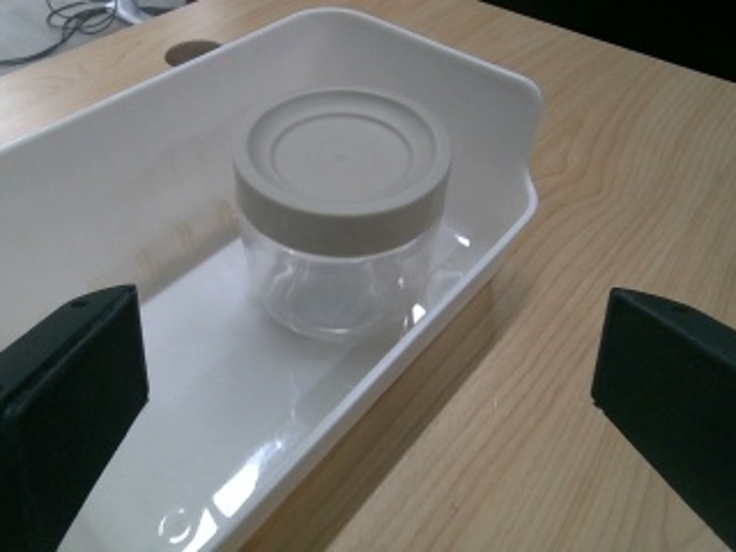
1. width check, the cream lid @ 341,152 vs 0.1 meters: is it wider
No.
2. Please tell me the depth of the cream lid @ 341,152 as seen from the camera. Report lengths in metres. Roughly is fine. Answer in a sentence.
The camera is 0.19 meters from the cream lid @ 341,152.
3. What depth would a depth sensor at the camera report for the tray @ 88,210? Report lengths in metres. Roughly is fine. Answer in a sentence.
The tray @ 88,210 sits about 0.21 meters away.
